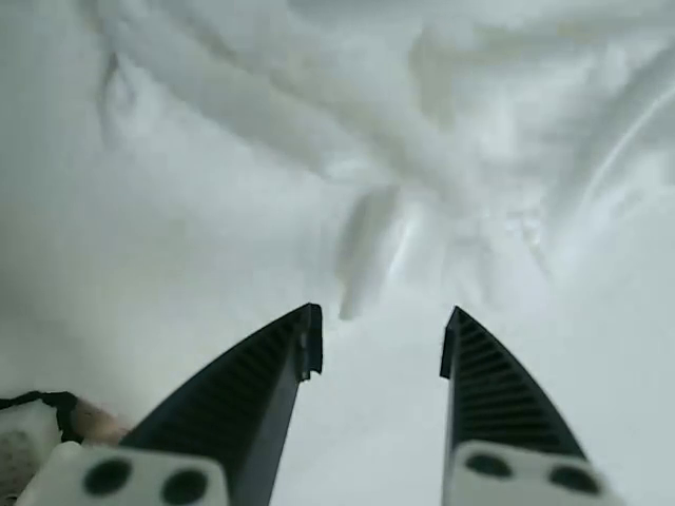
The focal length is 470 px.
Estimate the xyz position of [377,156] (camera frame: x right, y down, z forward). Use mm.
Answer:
(10, -31, 153)

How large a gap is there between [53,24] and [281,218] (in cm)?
9.0

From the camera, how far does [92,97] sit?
0.500 ft

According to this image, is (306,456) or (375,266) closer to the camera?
(375,266)

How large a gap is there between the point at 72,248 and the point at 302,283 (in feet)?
0.283

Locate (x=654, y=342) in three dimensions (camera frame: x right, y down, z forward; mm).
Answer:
(113, 32, 175)

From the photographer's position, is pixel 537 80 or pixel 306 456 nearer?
pixel 537 80

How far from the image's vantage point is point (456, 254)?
0.545 ft

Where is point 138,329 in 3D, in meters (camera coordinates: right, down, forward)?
(-0.084, 0.031, 0.192)

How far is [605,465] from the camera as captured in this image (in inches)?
8.02

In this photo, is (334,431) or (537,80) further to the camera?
(334,431)

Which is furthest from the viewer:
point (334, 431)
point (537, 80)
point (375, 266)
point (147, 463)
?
point (334, 431)

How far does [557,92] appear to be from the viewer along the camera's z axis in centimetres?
14.1

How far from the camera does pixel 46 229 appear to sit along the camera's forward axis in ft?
0.573

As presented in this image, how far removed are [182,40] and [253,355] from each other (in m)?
0.098

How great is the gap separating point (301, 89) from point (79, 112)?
0.240 feet

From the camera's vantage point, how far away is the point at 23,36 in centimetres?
14.5

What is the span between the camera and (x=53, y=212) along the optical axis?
17.1 cm

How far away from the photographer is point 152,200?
0.546ft

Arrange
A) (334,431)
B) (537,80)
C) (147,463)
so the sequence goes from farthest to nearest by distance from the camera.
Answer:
(334,431)
(537,80)
(147,463)

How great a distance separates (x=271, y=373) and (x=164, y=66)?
102mm

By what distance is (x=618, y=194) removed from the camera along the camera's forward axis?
15.2 cm
